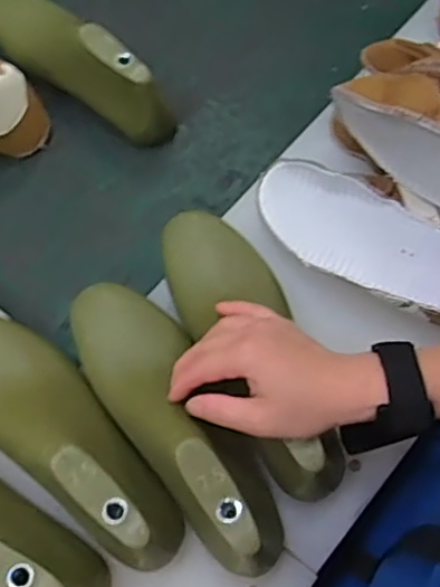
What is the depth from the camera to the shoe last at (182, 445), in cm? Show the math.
Edges: (88, 286), (273, 563)
Actual span across the view ≈ 23.7 cm
Span in pixels = √((273 − 88)² + (563 − 286)²) = 333 px
Focal length ≈ 690 px
Distance = focal length × actual span ÷ span in pixels = 690 × 23.7 ÷ 333 = 49.1 cm
